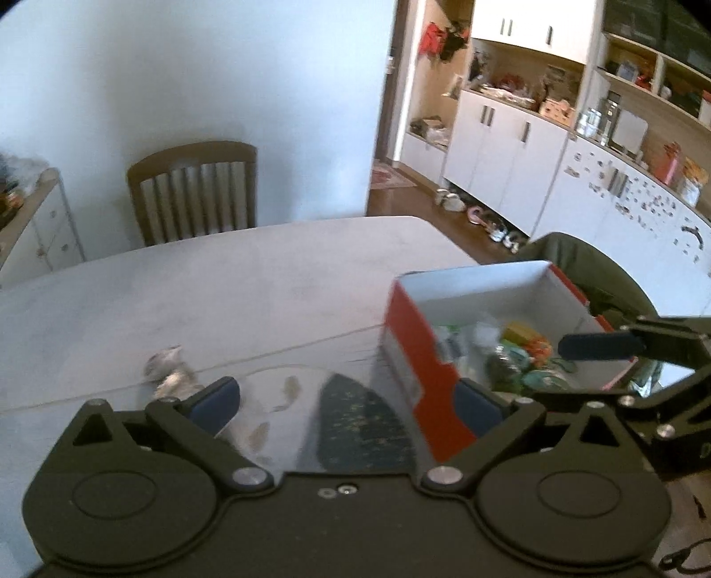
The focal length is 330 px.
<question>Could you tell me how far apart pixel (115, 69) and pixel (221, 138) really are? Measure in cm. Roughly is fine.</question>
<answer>Around 49 centimetres, point to point.</answer>
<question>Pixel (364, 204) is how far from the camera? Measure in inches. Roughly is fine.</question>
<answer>It's about 59 inches away.</answer>
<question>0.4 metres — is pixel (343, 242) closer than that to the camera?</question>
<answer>nope</answer>
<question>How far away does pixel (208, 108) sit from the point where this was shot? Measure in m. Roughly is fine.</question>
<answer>Around 0.92 metres.</answer>
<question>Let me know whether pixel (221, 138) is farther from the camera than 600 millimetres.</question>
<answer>yep</answer>
